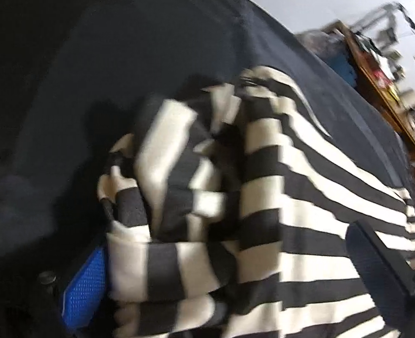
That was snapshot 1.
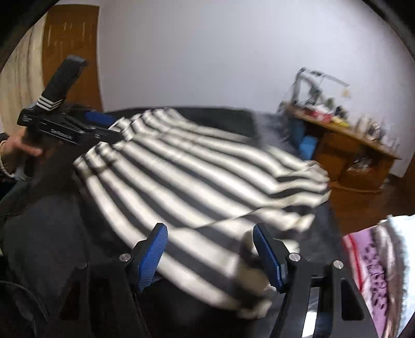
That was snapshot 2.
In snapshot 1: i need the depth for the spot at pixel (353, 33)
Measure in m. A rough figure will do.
1.34 m
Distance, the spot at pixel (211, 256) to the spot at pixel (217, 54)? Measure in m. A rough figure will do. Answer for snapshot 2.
1.66 m
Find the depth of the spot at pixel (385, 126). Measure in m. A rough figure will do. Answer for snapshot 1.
0.45 m
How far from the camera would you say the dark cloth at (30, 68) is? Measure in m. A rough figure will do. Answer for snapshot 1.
0.10 m
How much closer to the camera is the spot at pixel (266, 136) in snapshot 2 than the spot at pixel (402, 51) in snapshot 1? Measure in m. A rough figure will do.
1.09 m
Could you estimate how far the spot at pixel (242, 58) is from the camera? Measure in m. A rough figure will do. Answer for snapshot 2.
1.16 m
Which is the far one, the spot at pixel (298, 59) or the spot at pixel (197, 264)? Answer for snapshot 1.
the spot at pixel (298, 59)
